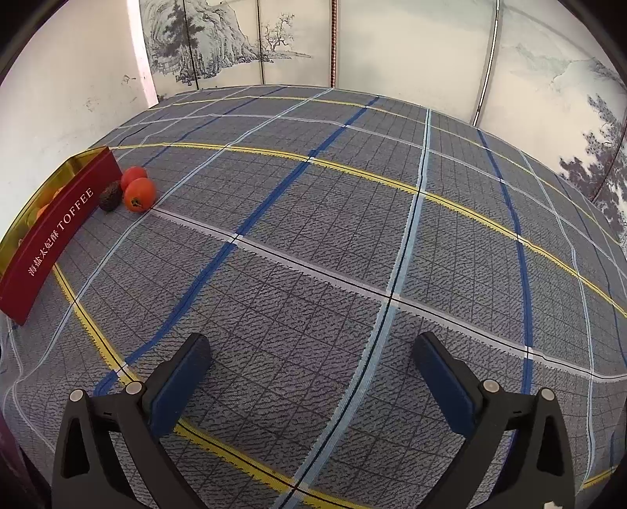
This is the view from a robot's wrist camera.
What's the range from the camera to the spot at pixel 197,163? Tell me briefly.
About 22.1 cm.
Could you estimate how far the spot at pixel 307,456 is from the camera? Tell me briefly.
About 8.1 cm from the camera.
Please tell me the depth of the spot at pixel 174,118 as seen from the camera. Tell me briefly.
Depth: 35.6 cm.
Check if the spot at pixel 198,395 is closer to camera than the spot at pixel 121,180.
yep
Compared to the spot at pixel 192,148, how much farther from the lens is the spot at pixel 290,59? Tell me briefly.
The spot at pixel 290,59 sits 46.6 cm further back.
